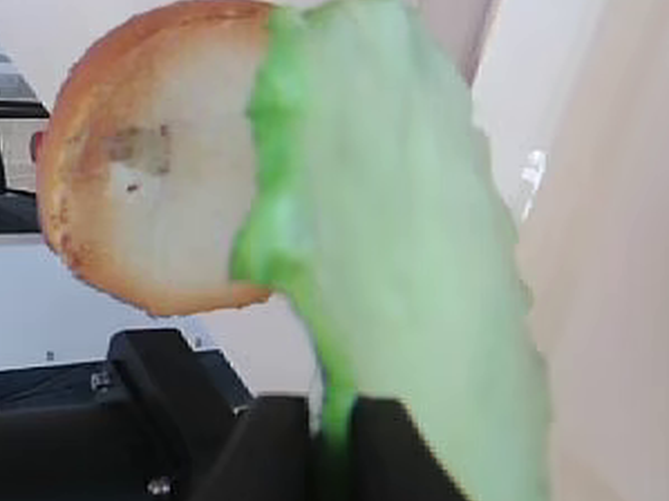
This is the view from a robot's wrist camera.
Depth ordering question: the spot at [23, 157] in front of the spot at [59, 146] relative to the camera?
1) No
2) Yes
1)
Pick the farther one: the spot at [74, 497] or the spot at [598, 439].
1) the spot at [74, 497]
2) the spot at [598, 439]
1)
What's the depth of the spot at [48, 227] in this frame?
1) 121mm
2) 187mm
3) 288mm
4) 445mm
3)
